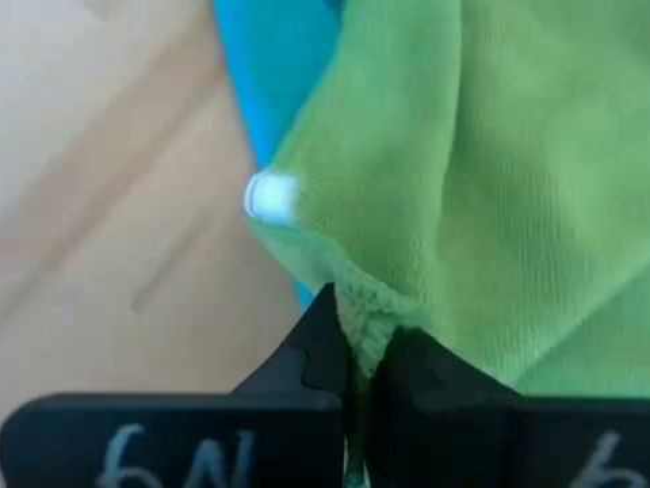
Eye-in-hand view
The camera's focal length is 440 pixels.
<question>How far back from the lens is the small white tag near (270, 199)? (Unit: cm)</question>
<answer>~11.8 centimeters</answer>
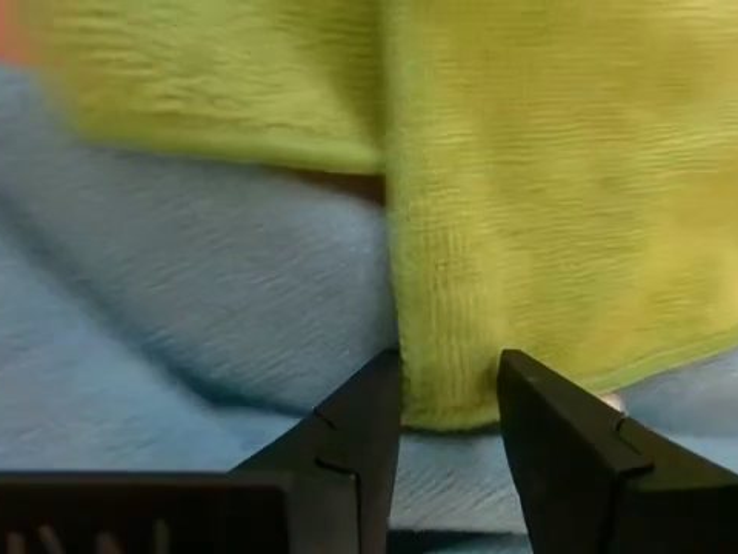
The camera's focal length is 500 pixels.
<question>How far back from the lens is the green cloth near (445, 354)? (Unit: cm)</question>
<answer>~10.4 centimeters</answer>
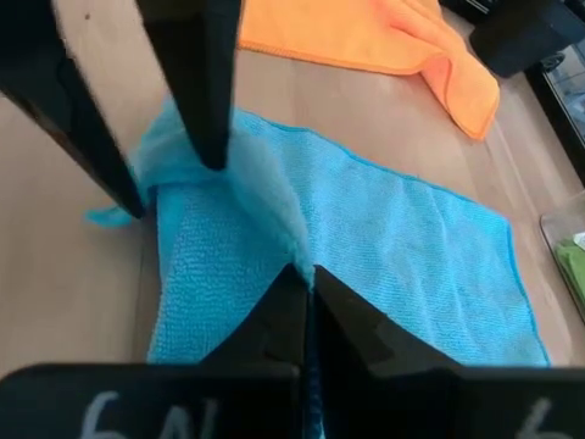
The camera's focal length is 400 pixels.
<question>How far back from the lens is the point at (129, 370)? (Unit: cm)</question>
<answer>~3.4 centimeters</answer>
